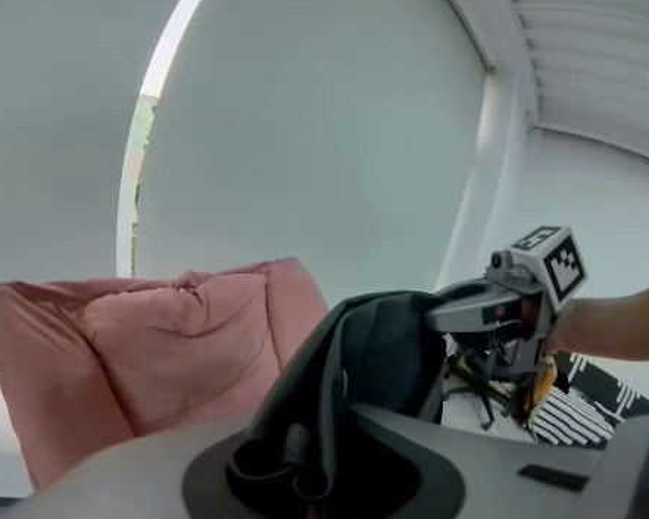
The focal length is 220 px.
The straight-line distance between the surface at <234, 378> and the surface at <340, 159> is 75.7 cm.
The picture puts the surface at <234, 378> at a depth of 39.5 cm.
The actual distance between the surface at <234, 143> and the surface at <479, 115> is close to 180.9 cm.
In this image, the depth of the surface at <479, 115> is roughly 138.7 cm.
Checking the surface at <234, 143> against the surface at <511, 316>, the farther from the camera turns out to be the surface at <234, 143>.
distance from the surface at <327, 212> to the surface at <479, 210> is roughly 132.1 cm
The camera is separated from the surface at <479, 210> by 147.7 cm.
